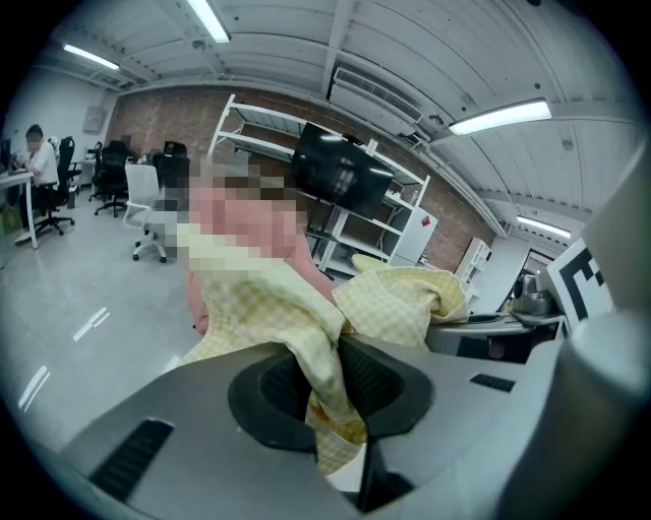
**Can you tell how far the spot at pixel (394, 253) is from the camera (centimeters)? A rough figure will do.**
I'd estimate 228 cm.

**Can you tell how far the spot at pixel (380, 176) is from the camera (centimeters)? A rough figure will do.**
Around 171 cm.

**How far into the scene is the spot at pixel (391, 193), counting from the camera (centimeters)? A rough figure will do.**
It's 196 cm away.

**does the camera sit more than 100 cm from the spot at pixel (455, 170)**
yes

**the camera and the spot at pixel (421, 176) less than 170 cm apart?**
no

